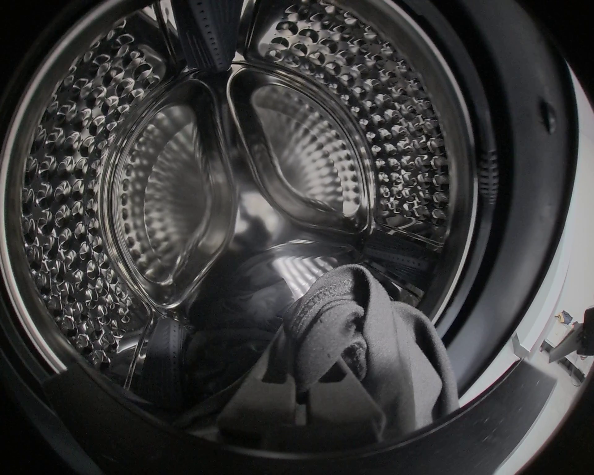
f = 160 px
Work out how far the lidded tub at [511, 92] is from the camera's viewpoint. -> no lidded tub in view
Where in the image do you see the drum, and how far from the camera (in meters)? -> [297, 143], 0.245 m
